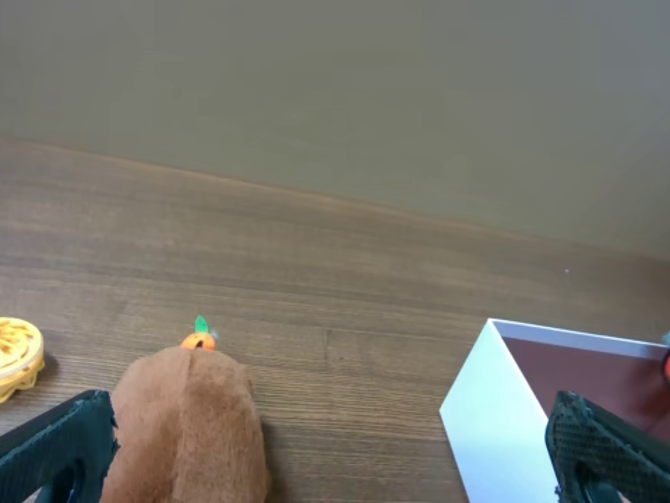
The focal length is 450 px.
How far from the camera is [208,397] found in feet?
0.670

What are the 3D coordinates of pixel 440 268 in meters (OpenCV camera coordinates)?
(0.122, 0.020, 0.523)

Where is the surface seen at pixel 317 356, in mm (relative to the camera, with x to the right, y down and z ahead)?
(-13, 82, 353)

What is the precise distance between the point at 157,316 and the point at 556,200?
1.865 feet

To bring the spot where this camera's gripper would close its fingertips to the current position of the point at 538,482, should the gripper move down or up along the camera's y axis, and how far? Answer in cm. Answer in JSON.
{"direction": "down", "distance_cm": 7.7}

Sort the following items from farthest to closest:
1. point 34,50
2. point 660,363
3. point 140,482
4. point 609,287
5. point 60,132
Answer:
point 609,287 > point 60,132 > point 34,50 > point 660,363 > point 140,482

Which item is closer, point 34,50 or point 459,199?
point 34,50

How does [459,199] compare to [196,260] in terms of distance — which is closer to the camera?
[196,260]

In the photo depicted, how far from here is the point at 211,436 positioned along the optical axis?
7.52 inches

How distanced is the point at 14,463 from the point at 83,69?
1.852 feet

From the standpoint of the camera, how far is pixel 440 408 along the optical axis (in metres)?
0.338

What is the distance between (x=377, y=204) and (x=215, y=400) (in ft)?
1.534

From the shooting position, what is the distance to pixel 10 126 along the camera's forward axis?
54.2 cm

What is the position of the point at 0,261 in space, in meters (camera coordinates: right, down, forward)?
(-0.265, 0.008, 0.356)

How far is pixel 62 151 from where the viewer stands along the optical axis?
1.773 feet

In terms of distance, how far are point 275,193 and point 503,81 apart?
31.8 centimetres

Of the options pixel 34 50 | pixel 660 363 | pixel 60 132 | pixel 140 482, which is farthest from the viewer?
pixel 60 132

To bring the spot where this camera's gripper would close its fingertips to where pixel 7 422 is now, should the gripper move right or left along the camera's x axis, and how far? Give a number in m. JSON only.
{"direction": "left", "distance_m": 0.180}

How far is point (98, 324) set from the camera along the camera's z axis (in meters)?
0.326

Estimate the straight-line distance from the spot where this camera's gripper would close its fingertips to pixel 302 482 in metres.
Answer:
0.195

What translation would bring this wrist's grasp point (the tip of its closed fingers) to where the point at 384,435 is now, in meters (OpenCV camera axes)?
(0.035, 0.090, 0.209)

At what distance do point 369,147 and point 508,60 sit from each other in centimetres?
19.8

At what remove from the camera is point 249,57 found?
0.525 metres

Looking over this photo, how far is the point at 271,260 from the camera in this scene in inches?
17.87

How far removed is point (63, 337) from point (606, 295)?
1.960 feet

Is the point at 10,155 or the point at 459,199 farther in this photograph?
the point at 459,199

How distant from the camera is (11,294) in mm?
330
